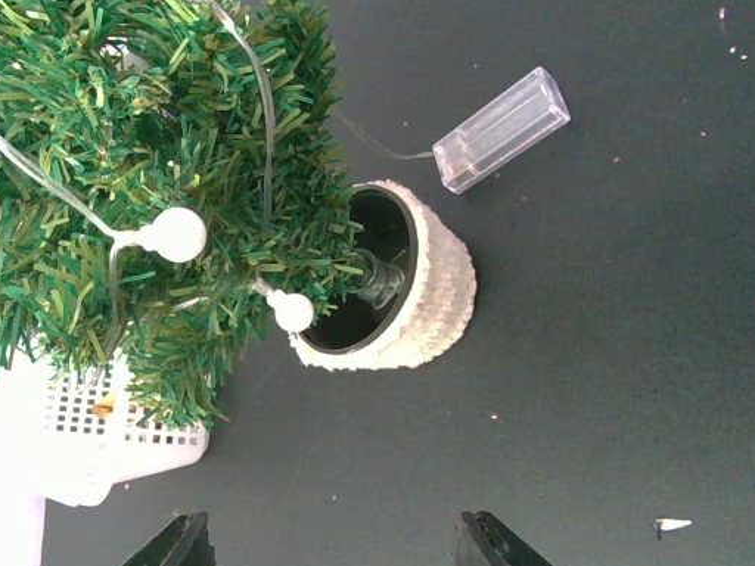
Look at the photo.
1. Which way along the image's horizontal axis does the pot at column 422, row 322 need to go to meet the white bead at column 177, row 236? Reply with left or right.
Left
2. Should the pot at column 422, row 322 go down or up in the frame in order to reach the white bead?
Up
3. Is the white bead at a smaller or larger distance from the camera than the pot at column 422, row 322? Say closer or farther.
Closer
